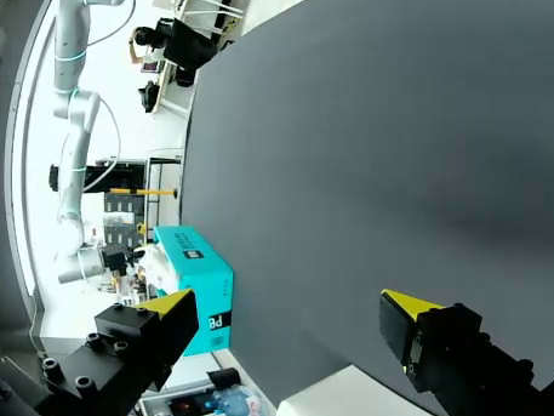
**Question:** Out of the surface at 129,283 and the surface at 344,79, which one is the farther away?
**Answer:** the surface at 129,283

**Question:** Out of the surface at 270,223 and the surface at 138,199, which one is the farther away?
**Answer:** the surface at 138,199

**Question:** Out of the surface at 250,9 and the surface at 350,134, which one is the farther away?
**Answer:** the surface at 250,9

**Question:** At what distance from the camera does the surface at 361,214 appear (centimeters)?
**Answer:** about 34.7 centimeters

